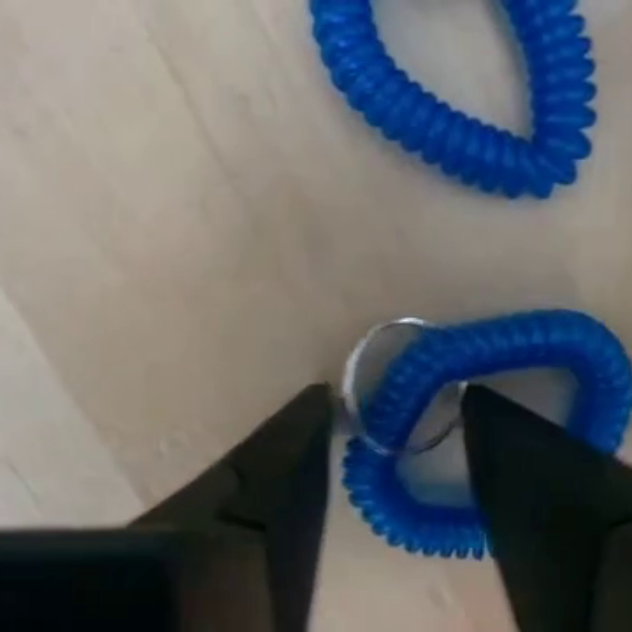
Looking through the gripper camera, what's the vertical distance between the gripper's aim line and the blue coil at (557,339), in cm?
Up 1.9 centimetres
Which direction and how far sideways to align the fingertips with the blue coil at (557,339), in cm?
Right 2.4 centimetres
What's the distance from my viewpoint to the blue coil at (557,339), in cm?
9.4 centimetres
